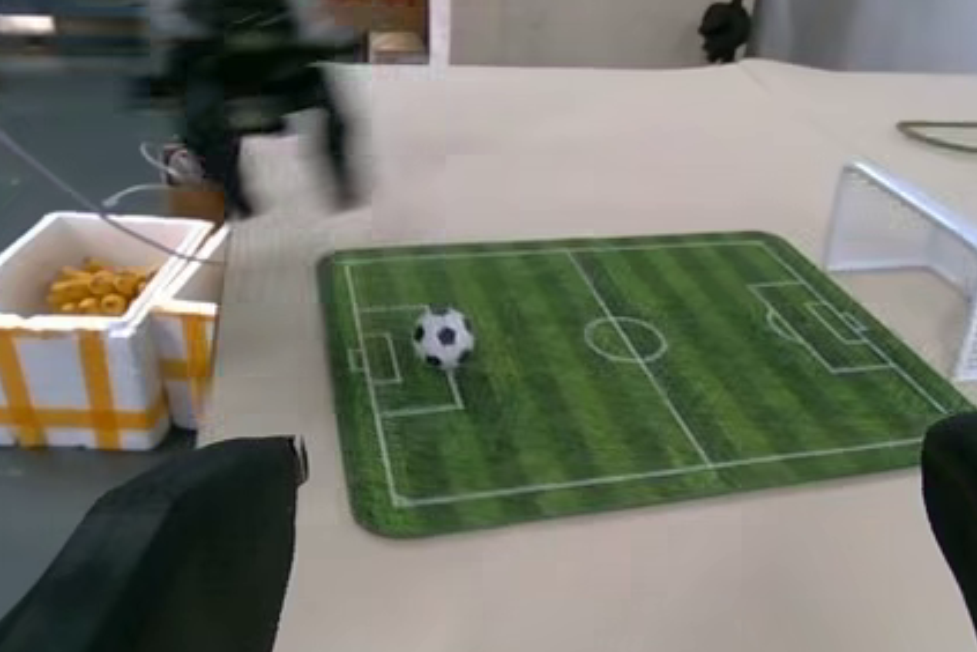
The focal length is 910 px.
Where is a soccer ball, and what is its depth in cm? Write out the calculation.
Position in the image: (442, 331)
Edge pixels: (421, 315), (465, 359)
Apparent size = sqrt((465 - 421)^2 + (359 - 315)^2) = 62 px
Actual size ≈ 2.3 cm
Depth = focal length * actual size / apparent size = 910 * 2.3 / 62 = 33.8 cm
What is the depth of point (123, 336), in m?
1.29
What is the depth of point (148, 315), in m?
1.34
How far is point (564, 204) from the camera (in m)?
0.49
